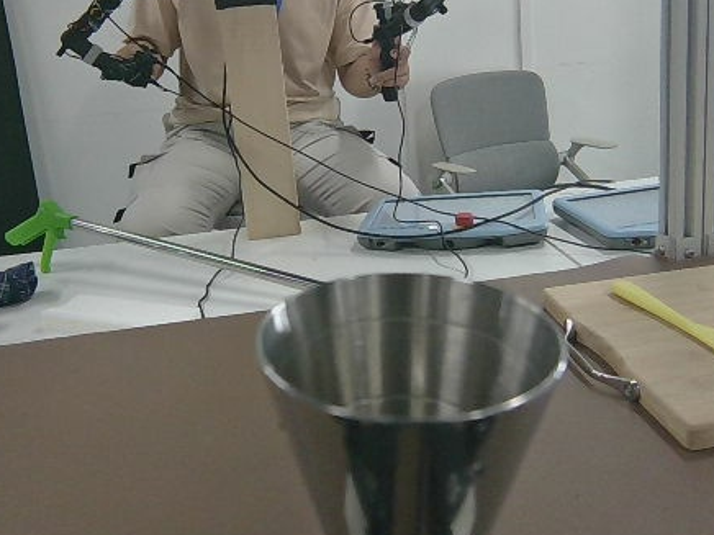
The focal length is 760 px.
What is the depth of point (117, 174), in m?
2.521
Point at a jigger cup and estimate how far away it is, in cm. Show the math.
Pixel: (395, 439)
Edges: (285, 430), (534, 430)
Size in the image = 534 - 285 = 249 px
Real size ~ 6.8 cm
Depth = focal length * real size / size in the image = 760 * 6.8 / 249 = 20.8 cm
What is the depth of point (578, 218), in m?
1.192
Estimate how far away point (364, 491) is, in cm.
19.8
